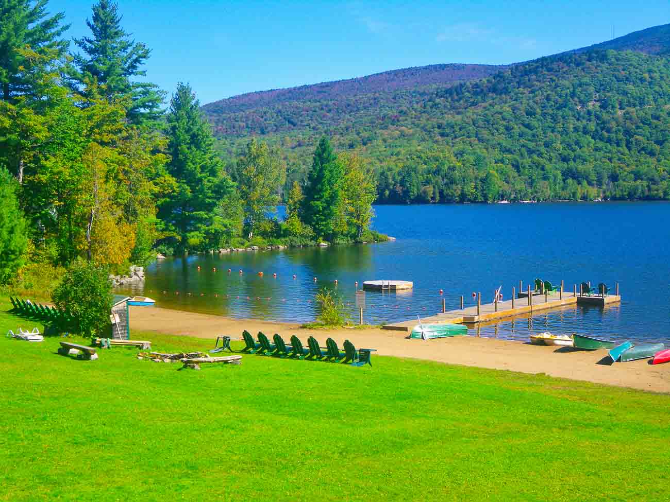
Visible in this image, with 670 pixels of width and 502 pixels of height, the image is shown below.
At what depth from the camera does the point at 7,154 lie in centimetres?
4834

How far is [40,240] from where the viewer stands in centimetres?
4891

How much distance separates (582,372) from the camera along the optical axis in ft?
84.1

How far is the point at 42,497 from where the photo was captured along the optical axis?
11.0m

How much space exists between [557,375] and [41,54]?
131ft

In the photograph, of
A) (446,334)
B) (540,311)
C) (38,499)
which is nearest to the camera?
(38,499)

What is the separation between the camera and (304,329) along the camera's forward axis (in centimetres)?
3581

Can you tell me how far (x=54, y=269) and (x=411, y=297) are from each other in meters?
24.3

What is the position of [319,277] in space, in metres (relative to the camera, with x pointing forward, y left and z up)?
(63.88, 1.40, -2.33)

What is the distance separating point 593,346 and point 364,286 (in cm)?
2812

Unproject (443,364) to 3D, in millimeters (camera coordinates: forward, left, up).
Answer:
(26078, -3934, -4130)

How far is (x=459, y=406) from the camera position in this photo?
1827cm

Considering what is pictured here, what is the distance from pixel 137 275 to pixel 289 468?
52326 millimetres

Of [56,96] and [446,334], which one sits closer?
[446,334]

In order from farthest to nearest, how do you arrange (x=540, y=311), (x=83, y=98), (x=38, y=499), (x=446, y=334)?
(x=83, y=98) > (x=540, y=311) > (x=446, y=334) > (x=38, y=499)

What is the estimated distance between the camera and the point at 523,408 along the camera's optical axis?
18.3m

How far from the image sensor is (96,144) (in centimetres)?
4906

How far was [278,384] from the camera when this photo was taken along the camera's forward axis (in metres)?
19.8

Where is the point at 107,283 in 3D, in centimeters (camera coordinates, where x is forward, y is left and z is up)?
(2631, 833, -121)

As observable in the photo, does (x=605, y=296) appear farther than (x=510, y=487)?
Yes

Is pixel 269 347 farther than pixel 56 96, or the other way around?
pixel 56 96

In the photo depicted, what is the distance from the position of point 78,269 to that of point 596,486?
19844mm

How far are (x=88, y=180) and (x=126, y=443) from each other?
37.4 metres
